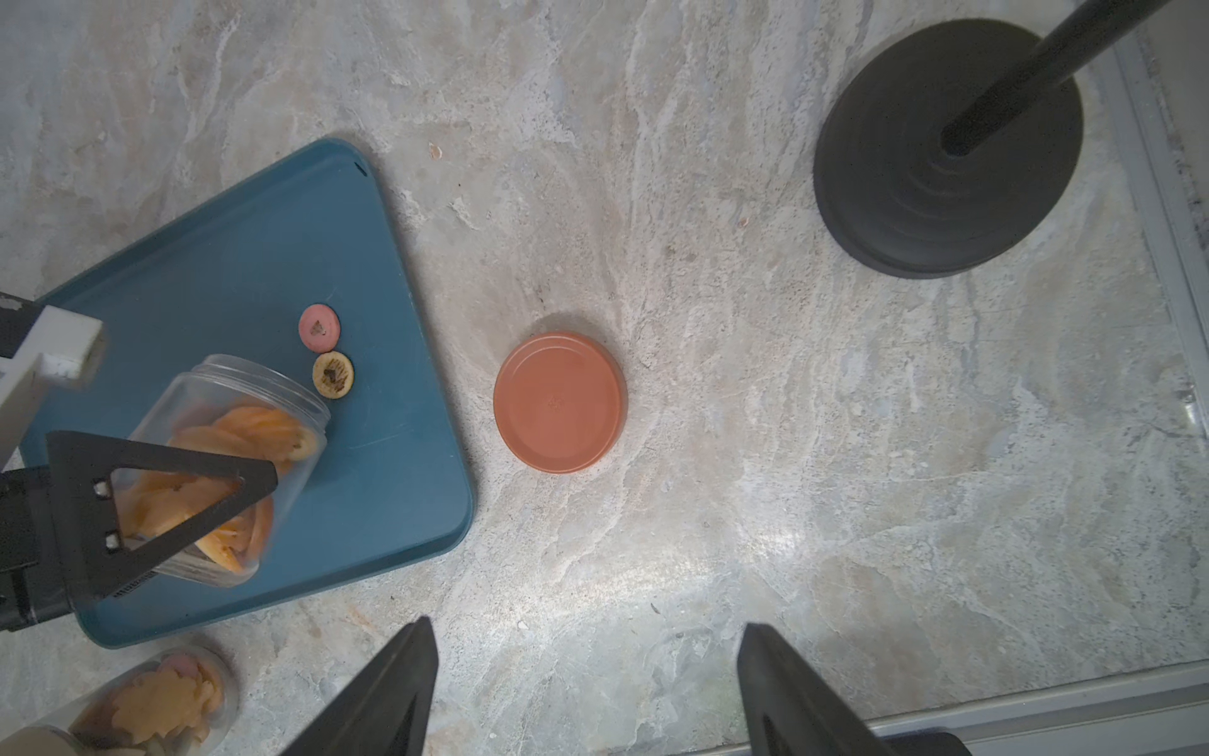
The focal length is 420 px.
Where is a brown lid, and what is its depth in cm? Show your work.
Location: (560, 384)
Endpoints: (493, 402), (626, 402)
Size in pixels = 626 - 493 = 133 px
True size: about 8.3 cm
Depth = focal length * true size / size in pixels = 420 * 8.3 / 133 = 26.2 cm
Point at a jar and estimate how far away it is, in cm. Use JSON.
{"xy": [233, 407], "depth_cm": 25.6}
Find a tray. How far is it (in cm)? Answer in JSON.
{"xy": [287, 242], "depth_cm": 30.2}
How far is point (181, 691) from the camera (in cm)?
31.8
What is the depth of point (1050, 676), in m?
0.24
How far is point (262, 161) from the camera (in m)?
0.30
